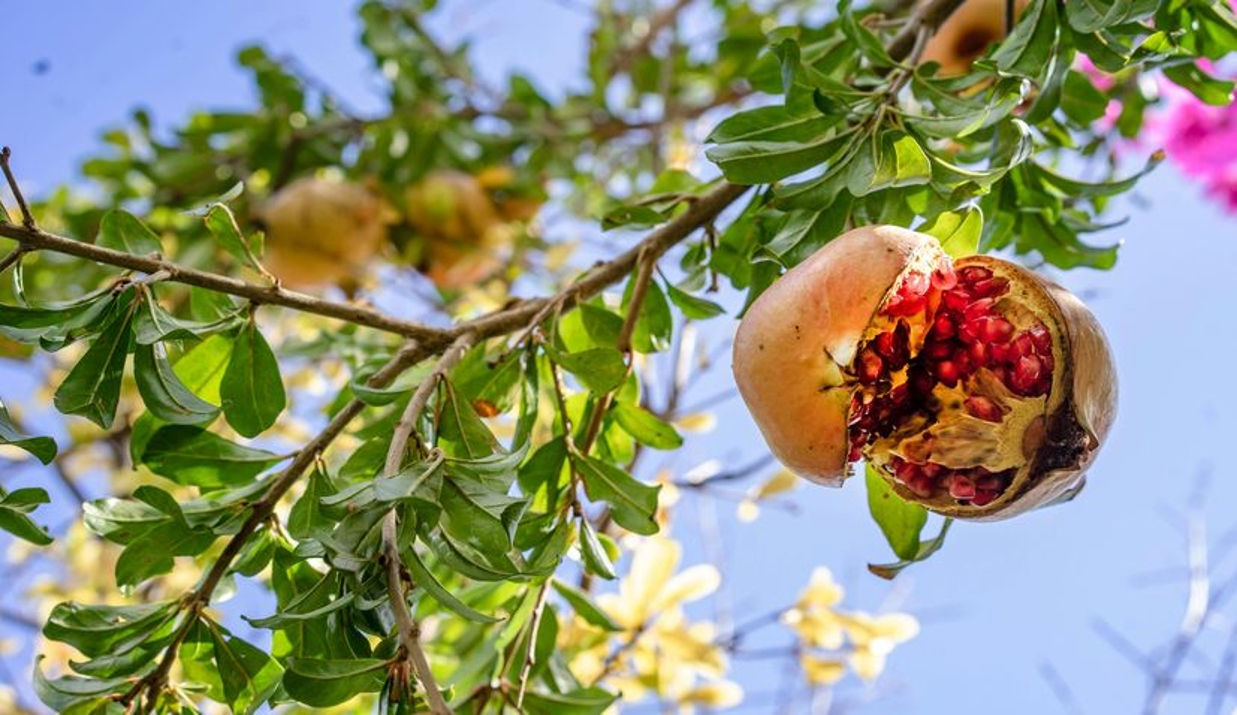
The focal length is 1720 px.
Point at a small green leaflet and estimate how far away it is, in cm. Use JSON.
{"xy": [204, 458], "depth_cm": 45.1}
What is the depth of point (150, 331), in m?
0.395
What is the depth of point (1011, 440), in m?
0.392
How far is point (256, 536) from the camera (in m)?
0.424
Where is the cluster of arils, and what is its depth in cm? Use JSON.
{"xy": [947, 365], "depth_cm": 40.0}
